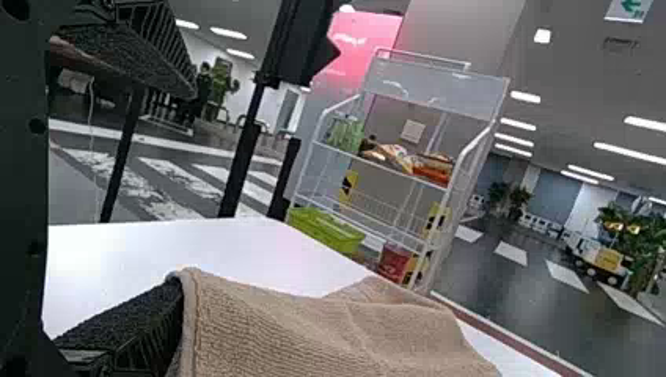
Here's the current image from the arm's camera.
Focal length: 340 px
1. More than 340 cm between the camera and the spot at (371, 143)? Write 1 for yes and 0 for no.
0
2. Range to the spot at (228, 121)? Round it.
From the lens, the spot at (228, 121) is about 764 cm away.
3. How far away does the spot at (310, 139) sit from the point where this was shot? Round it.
The distance between the lens and the spot at (310, 139) is 257 cm.
